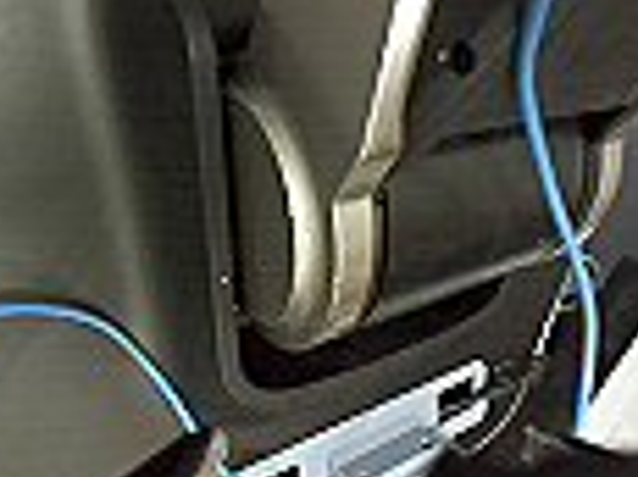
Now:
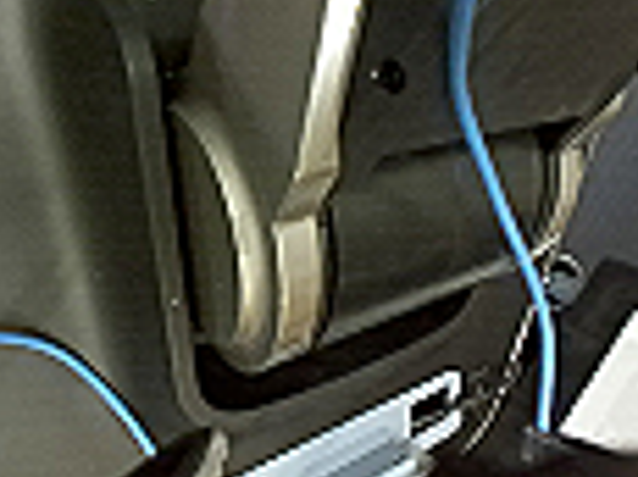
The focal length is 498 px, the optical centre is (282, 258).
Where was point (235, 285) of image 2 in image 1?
[290, 264]
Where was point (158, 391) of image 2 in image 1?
[202, 367]
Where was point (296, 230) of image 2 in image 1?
[355, 208]
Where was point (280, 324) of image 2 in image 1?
[332, 302]
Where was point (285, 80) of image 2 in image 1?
[355, 60]
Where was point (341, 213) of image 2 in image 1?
[396, 195]
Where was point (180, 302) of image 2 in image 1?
[228, 281]
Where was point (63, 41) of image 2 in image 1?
[124, 21]
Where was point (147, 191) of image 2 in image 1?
[202, 170]
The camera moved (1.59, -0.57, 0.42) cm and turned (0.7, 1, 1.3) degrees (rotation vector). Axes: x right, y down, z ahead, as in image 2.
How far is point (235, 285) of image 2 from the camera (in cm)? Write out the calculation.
Match in image 1: (290, 264)
Lens distortion: small
With the camera's turn undone = (290, 264) rotated by (-0.7, -1, -1.3) degrees = (282, 270)
Shift in x = 282 - 235 = 47 px
Pixels from centre = 282 - 282 = 0 px
Depth = (focal length * move right - pixels from centre * move ahead) / shift = (498 * 1.59 - 0 * 0.42) / 47 = (791.82 - 0) / 47 = 791.82 / 47 = 16.8 cm
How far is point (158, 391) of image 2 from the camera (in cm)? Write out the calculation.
Match in image 1: (202, 367)
Lens distortion: small
With the camera's turn undone = (202, 367) rotated by (-0.7, -1, -1.3) degrees = (195, 376)
Shift in x = 195 - 158 = 37 px
Pixels from centre = 195 - 282 = -87 px
Depth = (focal length * move right - pixels from centre * move ahead) / shift = (498 * 1.59 - (-87) * 0.42) / 37 = (791.82 - (-36.54)) / 37 = 828.36 / 37 = 22.4 cm
